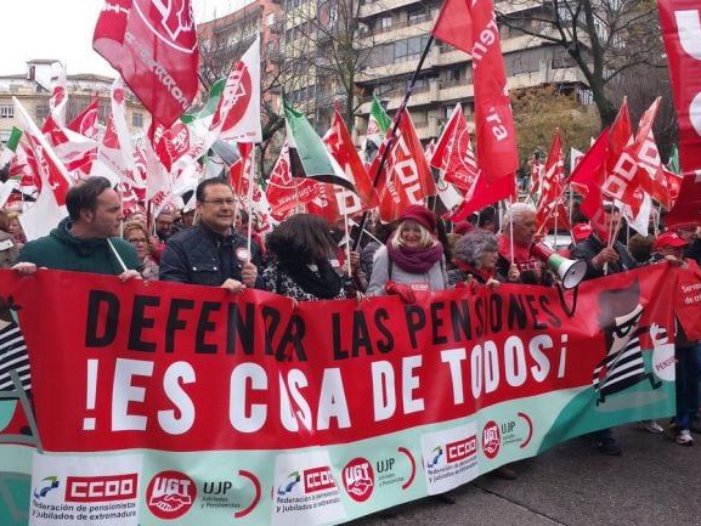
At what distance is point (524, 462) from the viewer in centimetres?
563

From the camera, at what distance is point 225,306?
3952mm

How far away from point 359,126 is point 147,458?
2057 inches

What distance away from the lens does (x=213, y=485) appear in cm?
374

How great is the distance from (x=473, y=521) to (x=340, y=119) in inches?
163

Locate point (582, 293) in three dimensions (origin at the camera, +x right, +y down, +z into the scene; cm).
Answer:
(171, 22, 572)

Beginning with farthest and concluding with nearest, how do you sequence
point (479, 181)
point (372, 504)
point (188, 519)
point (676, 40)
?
point (479, 181)
point (676, 40)
point (372, 504)
point (188, 519)

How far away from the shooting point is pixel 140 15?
4.45 m

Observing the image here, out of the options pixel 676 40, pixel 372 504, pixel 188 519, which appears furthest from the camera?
pixel 676 40

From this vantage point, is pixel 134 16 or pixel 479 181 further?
pixel 479 181

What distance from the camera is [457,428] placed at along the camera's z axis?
4811 millimetres

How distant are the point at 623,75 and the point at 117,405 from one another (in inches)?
1083

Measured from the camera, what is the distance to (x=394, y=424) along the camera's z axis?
14.8 ft

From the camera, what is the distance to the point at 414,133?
25.9 ft

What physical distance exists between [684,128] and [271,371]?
3.44 meters

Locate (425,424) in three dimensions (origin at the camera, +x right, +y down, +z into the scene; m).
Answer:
(0.45, 0.97, 4.67)

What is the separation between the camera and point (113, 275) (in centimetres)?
397

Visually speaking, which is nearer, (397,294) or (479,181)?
(397,294)

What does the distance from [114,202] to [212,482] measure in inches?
59.2

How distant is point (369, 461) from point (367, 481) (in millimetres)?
113

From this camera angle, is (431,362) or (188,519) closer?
(188,519)

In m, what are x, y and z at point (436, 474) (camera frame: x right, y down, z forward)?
(0.52, 1.27, 4.65)

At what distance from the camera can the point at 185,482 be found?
12.0ft
